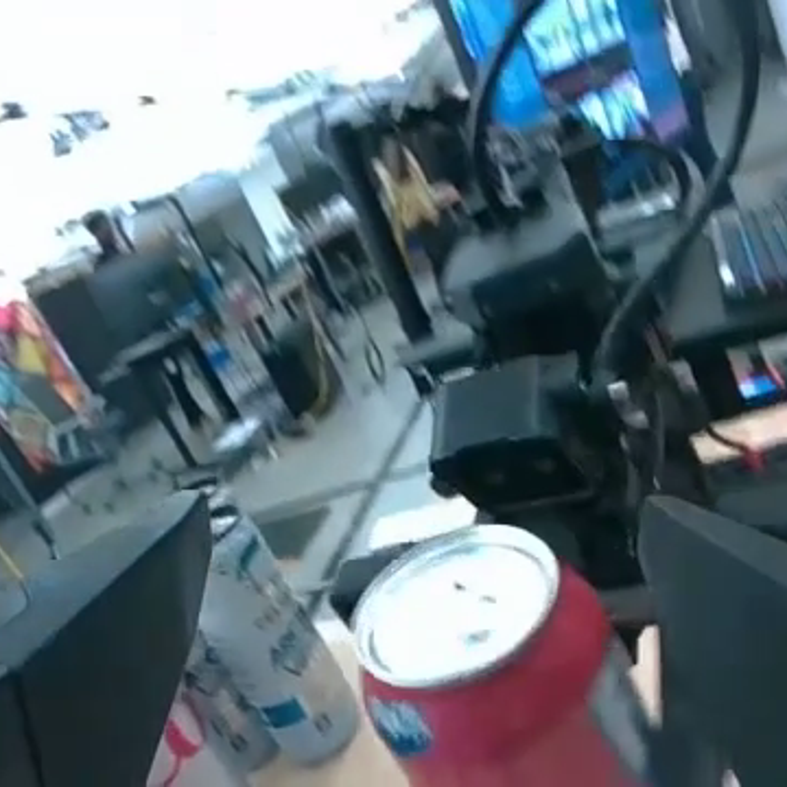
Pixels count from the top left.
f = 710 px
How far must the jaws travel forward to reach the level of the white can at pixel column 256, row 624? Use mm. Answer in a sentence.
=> The approach depth from the fingertips to the white can at pixel column 256, row 624 is about 231mm.
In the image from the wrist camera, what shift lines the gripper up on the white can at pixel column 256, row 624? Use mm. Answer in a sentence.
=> Centering the claw on the white can at pixel column 256, row 624 means moving it 70mm left and 197mm down.
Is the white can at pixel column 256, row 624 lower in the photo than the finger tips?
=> Yes.
